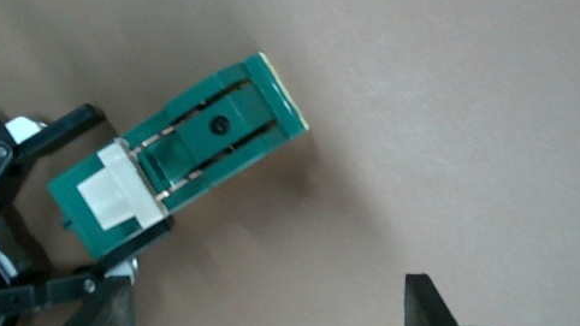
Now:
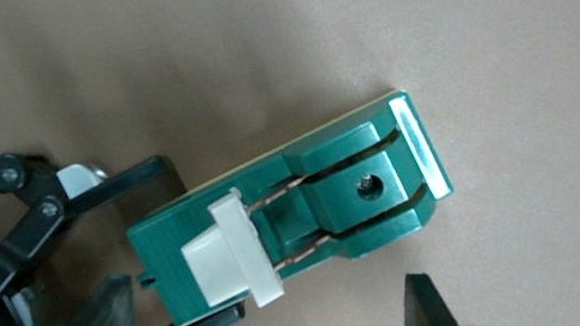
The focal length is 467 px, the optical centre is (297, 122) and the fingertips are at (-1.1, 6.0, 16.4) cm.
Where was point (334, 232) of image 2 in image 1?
[197, 165]
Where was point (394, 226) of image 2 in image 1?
[241, 154]
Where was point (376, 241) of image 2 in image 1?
[227, 167]
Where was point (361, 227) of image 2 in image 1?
[216, 158]
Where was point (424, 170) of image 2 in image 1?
[275, 108]
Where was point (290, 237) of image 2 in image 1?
[173, 175]
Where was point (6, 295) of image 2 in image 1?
out of view
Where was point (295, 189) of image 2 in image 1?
[171, 136]
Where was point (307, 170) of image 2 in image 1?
[171, 117]
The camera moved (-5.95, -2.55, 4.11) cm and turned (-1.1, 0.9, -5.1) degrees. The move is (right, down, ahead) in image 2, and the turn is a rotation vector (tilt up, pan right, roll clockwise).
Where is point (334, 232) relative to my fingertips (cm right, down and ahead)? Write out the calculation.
Match in image 1: (197, 165)
Lens distortion: small
Corrected for the turn = (197, 165) rotated by (1.1, -0.9, 5.1) degrees = (186, 147)
Parallax in x = 186 - 334 = -148 px
Pixels from centre = 186 - 297 = -111 px
Depth = (focal length · move right - pixels from centre · move ahead) / parallax = (467 · (-5.95) - (-111) · 4.11) / (-148) = (-2778.65 - (-456.21)) / (-148) = -2322.44 / (-148) = 15.7 cm
Right of the camera = (x - centre x) · depth / focal length = (334 - 297) · 15.7 / 467 = 1.2 cm
Down from the camera = (y - centre y) · depth / focal length = (232 - 122) · 15.7 / 467 = 3.7 cm
From the fingertips = (right, down, depth) - fingertips = (1.2, 3.7, 15.7) - (-1.1, 6.0, 16.4) = (2.3, -2.3, -0.7) cm
Would closing now pinch that exact spot? no
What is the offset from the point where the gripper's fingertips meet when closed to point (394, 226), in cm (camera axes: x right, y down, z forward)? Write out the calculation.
Match in image 1: (241, 154)
Lens distortion: small
Corrected for the turn = (241, 154) rotated by (1.1, -0.9, 5.1) degrees = (231, 140)
Parallax in x = 231 - 394 = -163 px
Pixels from centre = 231 - 297 = -66 px
Depth = (focal length · move right - pixels from centre · move ahead) / parallax = (467 · (-5.95) - (-66) · 4.11) / (-163) = (-2778.65 - (-271.26)) / (-163) = -2507.39 / (-163) = 15.4 cm
Right of the camera = (x - centre x) · depth / focal length = (394 - 297) · 15.4 / 467 = 3.2 cm
Down from the camera = (y - centre y) · depth / focal length = (226 - 122) · 15.4 / 467 = 3.4 cm
From the fingertips = (right, down, depth) - fingertips = (3.2, 3.4, 15.4) - (-1.1, 6.0, 16.4) = (4.3, -2.6, -1.0) cm
Would closing now pinch that exact spot? no
